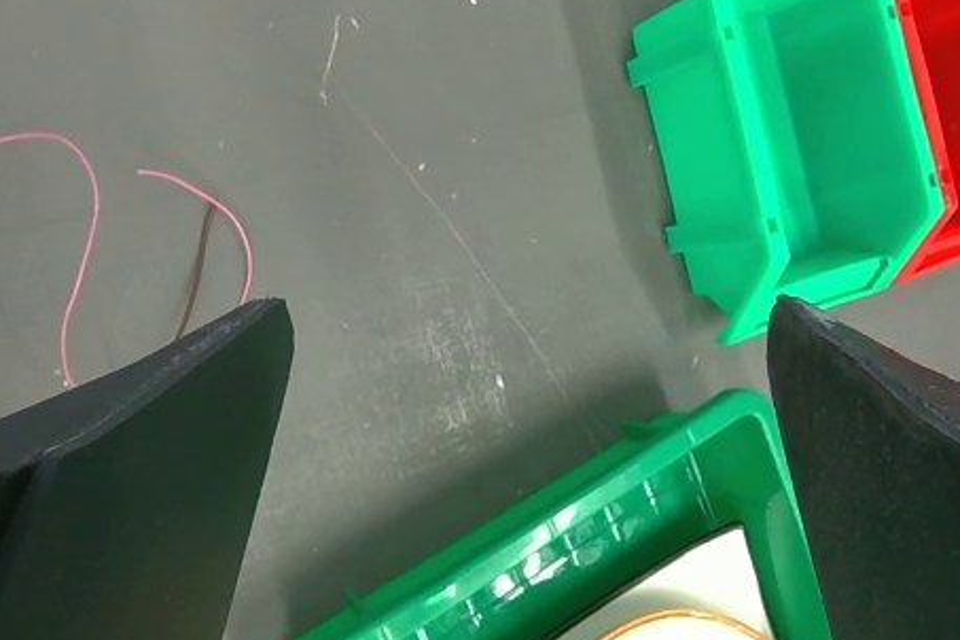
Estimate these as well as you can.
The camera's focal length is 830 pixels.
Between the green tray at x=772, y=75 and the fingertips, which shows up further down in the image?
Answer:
The fingertips are further down in the image.
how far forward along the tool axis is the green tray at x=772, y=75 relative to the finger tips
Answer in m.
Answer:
0.293 m from the fingertips.
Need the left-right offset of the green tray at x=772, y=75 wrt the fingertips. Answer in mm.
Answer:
Should be 145 mm right.
